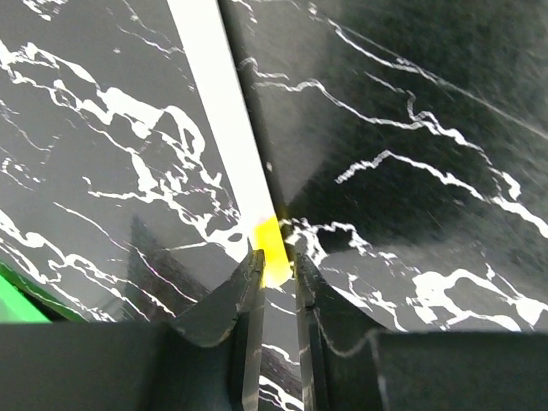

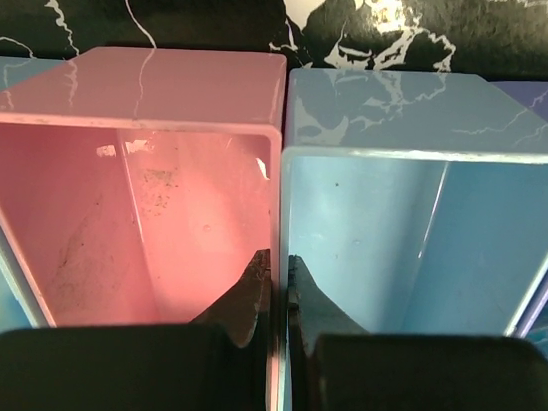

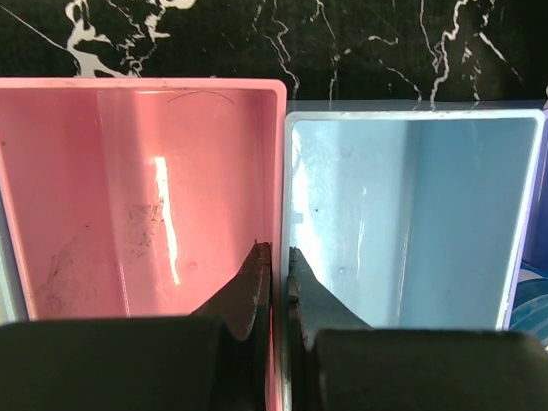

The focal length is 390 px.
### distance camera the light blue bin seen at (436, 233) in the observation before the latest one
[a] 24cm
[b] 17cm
b

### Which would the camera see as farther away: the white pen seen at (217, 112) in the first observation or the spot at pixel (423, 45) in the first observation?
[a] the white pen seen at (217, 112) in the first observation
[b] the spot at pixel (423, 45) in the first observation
a

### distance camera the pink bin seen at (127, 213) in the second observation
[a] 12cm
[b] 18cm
b

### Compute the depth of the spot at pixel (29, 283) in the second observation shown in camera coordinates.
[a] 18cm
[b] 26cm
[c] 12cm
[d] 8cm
c

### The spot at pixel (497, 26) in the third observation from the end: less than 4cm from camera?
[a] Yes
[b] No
b

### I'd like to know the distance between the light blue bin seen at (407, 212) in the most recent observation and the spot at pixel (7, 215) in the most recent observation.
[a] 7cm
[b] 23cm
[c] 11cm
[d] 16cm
d

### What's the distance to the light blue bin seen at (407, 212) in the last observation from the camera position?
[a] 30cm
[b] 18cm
b

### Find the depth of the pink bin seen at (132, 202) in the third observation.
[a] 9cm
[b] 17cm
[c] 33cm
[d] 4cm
b

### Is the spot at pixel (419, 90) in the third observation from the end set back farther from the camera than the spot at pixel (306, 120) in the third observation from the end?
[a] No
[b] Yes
a

